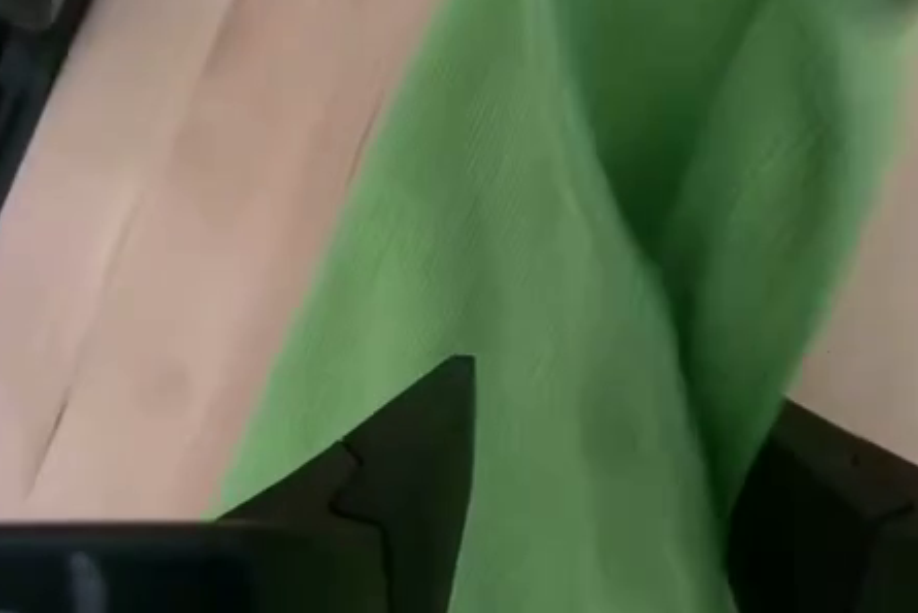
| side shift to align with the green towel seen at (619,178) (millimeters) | 10 to the right |
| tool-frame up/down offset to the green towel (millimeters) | 20 up |
